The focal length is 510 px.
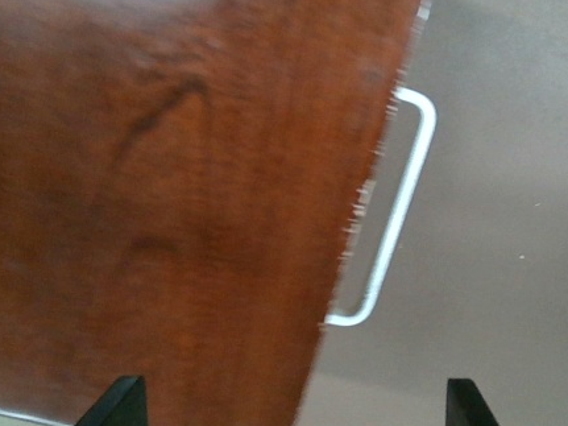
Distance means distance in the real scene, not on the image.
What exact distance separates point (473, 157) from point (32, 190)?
0.365 metres

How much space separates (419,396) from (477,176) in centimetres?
25.0

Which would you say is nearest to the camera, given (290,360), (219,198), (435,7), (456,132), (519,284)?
(219,198)

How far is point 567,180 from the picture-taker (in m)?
0.467

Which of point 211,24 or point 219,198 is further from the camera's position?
point 219,198

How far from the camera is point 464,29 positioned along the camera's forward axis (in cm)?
43.7

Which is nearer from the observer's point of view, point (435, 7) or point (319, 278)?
point (319, 278)

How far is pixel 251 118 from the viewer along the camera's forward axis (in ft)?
0.867

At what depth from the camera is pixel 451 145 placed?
46.7cm

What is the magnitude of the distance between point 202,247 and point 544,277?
37.7 cm

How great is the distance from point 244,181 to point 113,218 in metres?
0.075

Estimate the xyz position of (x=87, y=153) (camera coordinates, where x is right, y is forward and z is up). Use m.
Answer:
(-0.102, 0.276, 0.031)

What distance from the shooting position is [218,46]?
0.255 metres

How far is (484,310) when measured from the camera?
512mm

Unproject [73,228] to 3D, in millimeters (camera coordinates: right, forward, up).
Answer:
(-115, 289, -9)

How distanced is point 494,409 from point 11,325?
0.481m

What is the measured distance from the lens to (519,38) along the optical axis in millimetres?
435

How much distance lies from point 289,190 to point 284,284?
0.055 meters

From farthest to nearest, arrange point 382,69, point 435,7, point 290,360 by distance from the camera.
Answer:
point 435,7 → point 290,360 → point 382,69

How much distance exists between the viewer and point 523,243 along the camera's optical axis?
0.488m

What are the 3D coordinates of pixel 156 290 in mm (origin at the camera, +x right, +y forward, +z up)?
(-72, 297, -44)

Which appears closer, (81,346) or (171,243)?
(171,243)

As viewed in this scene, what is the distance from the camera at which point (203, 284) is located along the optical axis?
0.294 metres
